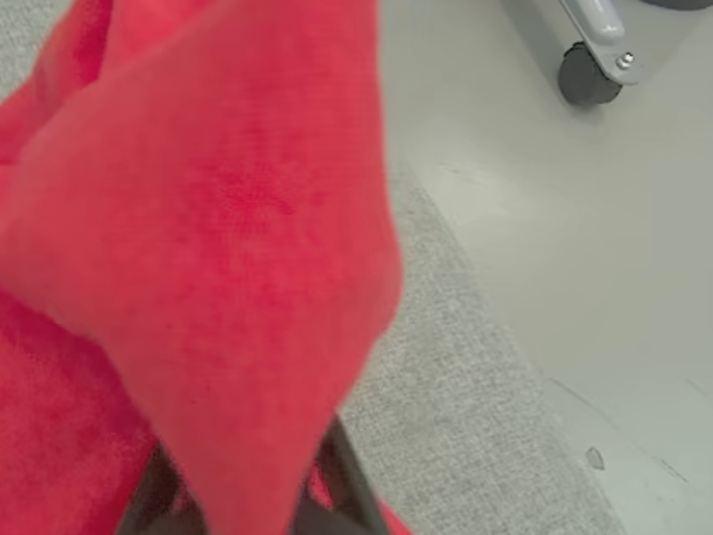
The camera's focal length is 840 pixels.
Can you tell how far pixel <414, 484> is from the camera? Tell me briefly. Pixel <414, 484> sits 0.221 metres from the camera.
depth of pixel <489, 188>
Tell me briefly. The scene depth at pixel <489, 188> is 0.859 metres.
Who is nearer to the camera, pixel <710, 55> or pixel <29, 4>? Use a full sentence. When pixel <710, 55> and pixel <29, 4> are compared by distance to the camera, the closer is pixel <29, 4>.
